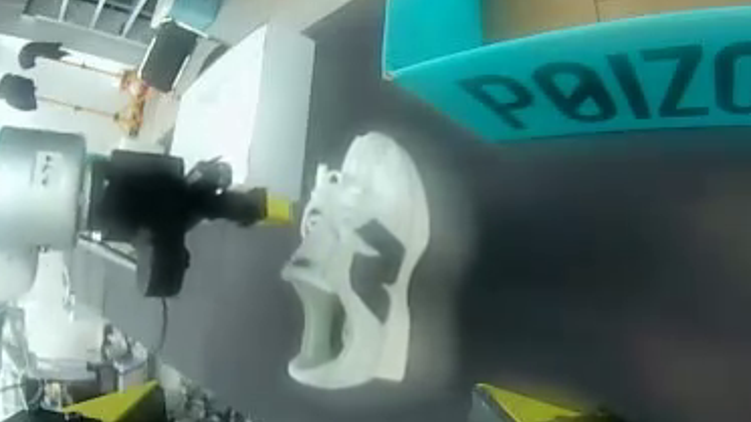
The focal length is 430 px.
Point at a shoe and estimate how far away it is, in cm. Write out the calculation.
Position in the image: (366, 223)
Edge pixels: (333, 387), (377, 133)
Apparent size = sqrt((377 - 333)^2 + (387 - 133)^2) = 258 px
Real size ≈ 28.4 cm
Distance from the camera = focal length * real size / apparent size = 430 * 28.4 / 258 = 47.3 cm
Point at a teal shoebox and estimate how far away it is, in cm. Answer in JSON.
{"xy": [501, 91], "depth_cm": 29.2}
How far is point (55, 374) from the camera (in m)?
3.06
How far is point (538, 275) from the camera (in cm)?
35.0
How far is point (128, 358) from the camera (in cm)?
325.8
